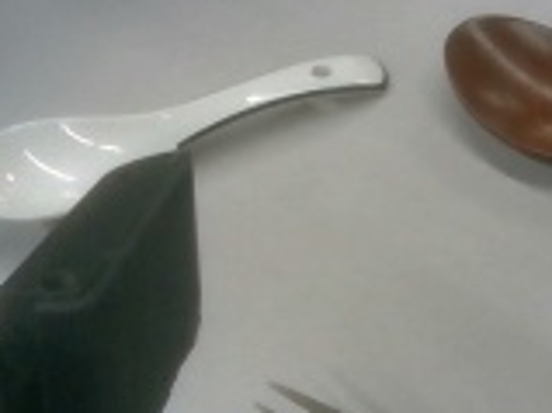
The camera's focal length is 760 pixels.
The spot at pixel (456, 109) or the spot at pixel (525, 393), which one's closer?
spot at pixel (525, 393)

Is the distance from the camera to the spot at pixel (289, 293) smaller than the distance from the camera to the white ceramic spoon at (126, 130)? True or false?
true

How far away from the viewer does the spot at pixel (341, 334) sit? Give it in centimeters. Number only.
19.3

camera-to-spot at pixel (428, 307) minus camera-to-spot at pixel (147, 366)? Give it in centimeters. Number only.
10.7

